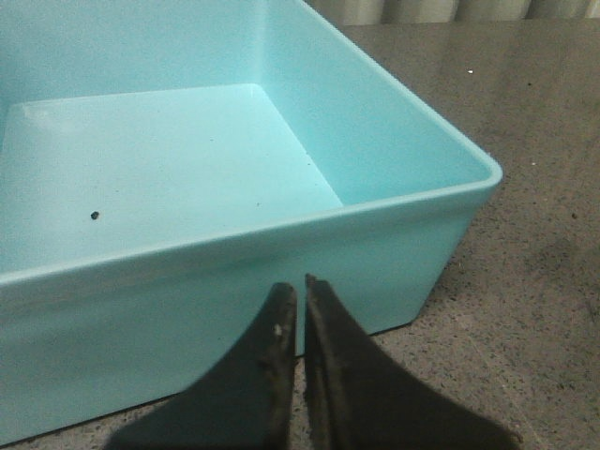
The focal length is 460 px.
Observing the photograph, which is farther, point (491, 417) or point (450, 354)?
point (450, 354)

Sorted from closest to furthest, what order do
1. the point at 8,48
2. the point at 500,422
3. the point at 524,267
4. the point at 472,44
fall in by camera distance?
the point at 500,422
the point at 524,267
the point at 8,48
the point at 472,44

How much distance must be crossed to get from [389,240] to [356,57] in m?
0.14

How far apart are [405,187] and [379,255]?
69 mm

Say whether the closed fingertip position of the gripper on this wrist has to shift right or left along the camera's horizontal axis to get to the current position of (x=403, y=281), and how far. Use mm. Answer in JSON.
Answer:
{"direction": "right", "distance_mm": 48}

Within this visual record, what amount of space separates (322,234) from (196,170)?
0.20 metres

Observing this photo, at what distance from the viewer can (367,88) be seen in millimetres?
269

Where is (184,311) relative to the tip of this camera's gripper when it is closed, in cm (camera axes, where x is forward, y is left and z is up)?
(5.2, 4.2, -0.5)

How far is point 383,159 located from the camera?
0.865 feet

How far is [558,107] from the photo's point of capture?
491mm

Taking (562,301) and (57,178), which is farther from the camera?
(57,178)

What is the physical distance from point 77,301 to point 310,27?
252 millimetres

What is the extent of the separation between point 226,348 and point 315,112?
0.20m

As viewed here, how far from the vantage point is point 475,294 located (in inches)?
10.96

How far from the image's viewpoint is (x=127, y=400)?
19.6 cm

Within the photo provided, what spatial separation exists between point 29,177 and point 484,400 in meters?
0.31

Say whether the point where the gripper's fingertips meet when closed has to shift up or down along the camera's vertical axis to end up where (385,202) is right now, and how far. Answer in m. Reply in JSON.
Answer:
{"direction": "up", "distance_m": 0.035}

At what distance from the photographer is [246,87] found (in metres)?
0.44

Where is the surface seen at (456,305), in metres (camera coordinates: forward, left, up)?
(0.271, -0.091, -0.058)

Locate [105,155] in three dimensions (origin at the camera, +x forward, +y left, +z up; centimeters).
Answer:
(34.2, 14.4, 3.8)

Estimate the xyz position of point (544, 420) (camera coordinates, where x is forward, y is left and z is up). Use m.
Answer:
(0.222, -0.116, -0.102)

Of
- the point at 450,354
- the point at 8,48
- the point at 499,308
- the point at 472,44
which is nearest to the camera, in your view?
the point at 450,354

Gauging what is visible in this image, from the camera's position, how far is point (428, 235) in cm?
19.4

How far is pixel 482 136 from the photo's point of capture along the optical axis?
0.43m

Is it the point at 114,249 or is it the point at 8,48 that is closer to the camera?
the point at 114,249

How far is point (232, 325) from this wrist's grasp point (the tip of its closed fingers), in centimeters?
7.6

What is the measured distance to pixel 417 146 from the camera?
23.4 cm
